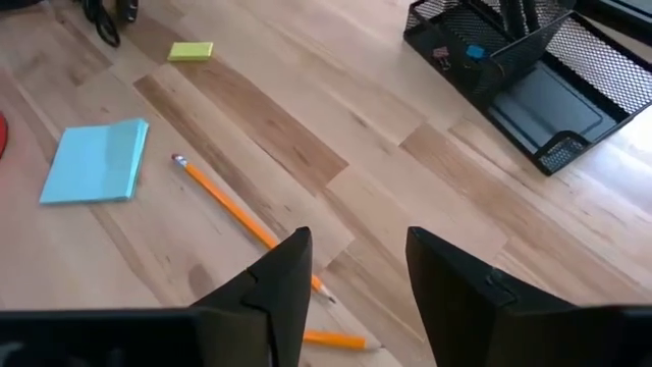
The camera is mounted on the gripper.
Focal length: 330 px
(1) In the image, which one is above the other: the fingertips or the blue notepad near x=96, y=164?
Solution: The blue notepad near x=96, y=164 appears above the fingertips in the image.
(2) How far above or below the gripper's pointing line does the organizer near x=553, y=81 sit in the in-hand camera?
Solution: Offset is 3.7cm up.
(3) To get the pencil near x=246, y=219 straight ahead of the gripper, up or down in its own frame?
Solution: In the gripper's frame, the vertical direction toward the pencil near x=246, y=219 is down.
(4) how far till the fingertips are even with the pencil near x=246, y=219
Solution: About 14.6cm.
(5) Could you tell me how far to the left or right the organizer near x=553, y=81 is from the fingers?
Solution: Looks like 20.3cm to the right.
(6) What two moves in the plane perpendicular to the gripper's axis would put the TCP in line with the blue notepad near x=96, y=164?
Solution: In the end effector's frame, pointing the fingers straight at the blue notepad near x=96, y=164 calls for a shift of 22.3cm to the left and 3.2cm down.
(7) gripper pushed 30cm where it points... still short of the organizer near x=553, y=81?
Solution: no
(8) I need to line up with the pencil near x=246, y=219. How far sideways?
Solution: About 8.1cm to the left, I think.
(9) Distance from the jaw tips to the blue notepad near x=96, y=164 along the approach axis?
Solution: Close to 18.4cm.
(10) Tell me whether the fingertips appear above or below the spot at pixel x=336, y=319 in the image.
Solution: The fingertips appear above the spot at pixel x=336, y=319 in the image.
